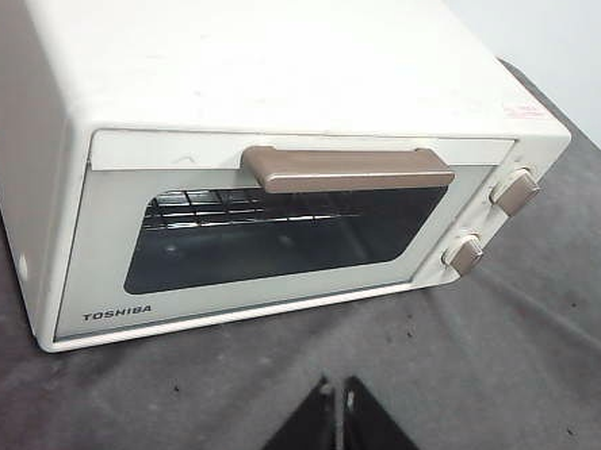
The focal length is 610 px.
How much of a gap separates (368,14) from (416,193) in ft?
0.48

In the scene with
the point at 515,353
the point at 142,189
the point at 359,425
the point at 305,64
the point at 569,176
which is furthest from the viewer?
the point at 569,176

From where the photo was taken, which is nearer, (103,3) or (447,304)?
(103,3)

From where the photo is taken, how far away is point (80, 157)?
0.28 m

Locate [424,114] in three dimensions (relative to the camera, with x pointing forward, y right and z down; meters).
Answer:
(0.386, 0.078, -0.070)

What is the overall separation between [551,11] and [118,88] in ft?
3.41

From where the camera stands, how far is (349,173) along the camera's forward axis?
1.077ft

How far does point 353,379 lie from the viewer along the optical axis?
0.48m

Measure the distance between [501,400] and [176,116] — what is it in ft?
1.26

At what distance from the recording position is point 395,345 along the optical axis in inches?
20.51

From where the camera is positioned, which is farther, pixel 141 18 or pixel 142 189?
pixel 141 18

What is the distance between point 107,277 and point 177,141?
0.337 feet

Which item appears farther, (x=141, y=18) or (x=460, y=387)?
(x=460, y=387)

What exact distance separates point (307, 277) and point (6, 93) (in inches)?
8.89

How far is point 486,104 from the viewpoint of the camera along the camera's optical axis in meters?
0.43

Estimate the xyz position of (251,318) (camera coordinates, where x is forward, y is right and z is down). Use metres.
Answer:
(0.485, -0.039, 0.074)

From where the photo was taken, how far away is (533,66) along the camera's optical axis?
1.22 meters

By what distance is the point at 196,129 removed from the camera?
0.967 ft

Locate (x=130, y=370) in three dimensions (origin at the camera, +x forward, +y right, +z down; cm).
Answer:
(41.5, -11.3, 9.8)

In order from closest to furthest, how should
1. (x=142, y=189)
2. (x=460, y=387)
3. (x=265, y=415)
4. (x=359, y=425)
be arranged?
(x=359, y=425), (x=142, y=189), (x=265, y=415), (x=460, y=387)

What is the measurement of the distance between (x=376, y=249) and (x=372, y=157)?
0.13m

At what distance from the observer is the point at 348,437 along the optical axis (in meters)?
0.09

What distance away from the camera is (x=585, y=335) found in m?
0.63
